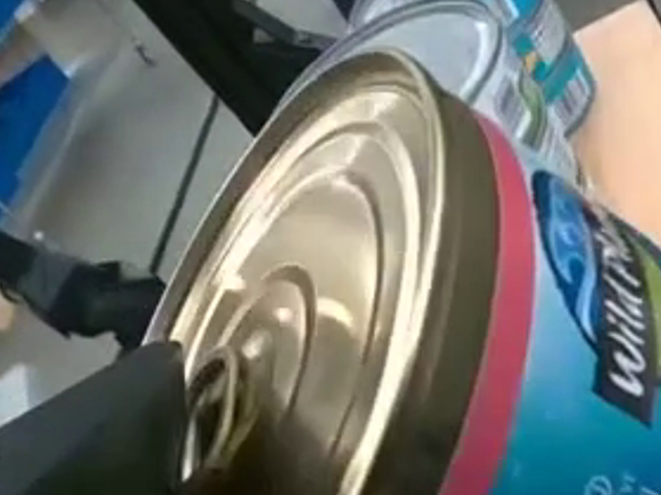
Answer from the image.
What depth does the camera see the spot at [626, 247] at (m)? Number only.
0.088
What depth does the camera see the spot at [472, 351] at (m)? Number only.
0.071
What depth does the camera see the spot at [512, 110] at (m)? Number only.
0.217
What depth does the camera see the spot at [290, 354] at (m)? Number only.
0.091
What depth does the camera see the spot at [233, 48] at (m)? Number only.
0.465
What depth does the camera see the spot at [368, 200] at (m)? Number only.
0.090
What's the camera's distance to the spot at [268, 24] (m)? Number only.
0.464
